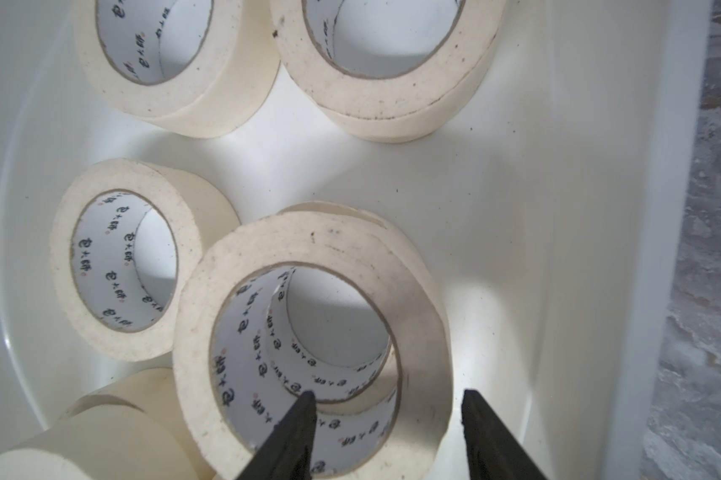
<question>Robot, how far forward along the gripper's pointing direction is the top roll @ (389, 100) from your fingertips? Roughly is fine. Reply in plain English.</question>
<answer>To be level with the top roll @ (389, 100), the gripper must still advance 9 cm.</answer>
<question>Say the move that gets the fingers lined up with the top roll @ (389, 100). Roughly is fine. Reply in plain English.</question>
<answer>Centering the claw on the top roll @ (389, 100) means moving it 0 cm left and 9 cm up.</answer>
